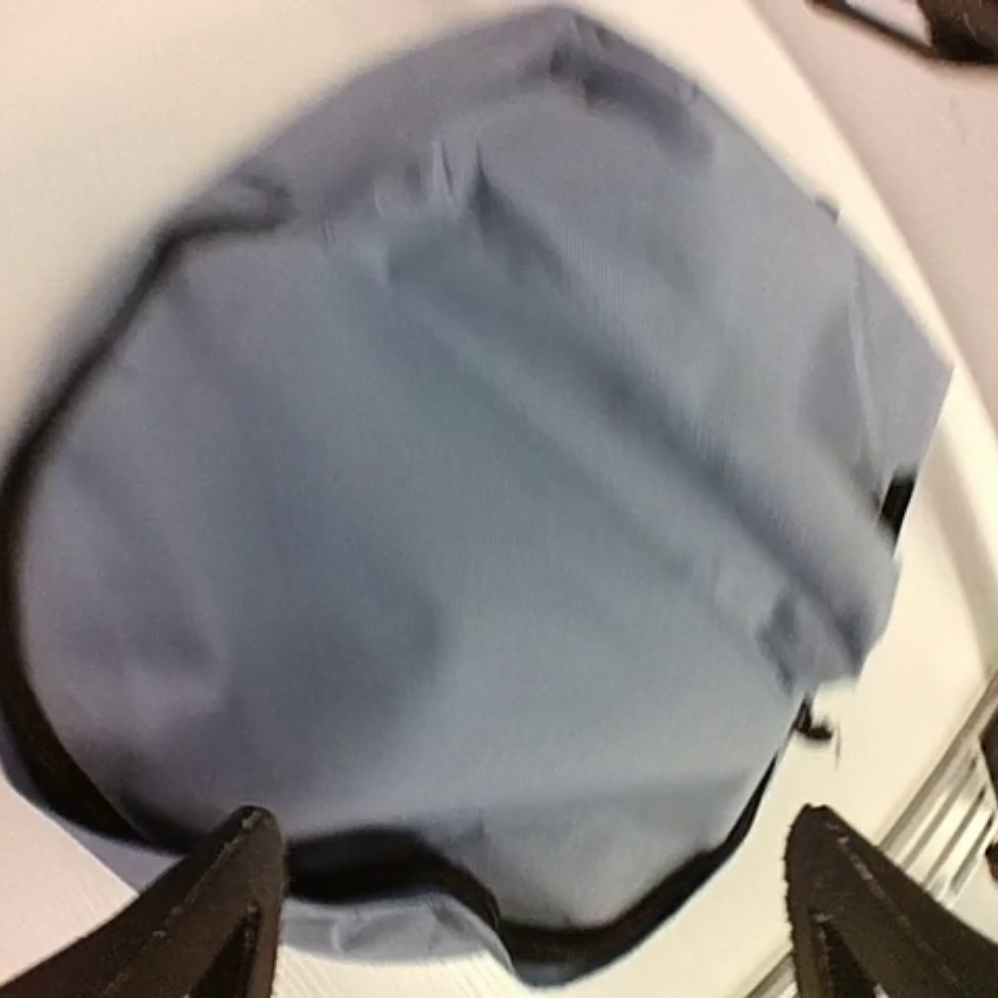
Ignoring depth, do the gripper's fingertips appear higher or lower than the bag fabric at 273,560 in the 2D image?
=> lower
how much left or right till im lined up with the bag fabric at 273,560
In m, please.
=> left by 0.078
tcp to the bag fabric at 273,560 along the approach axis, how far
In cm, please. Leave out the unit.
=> 10.2
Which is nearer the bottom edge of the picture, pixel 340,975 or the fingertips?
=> pixel 340,975
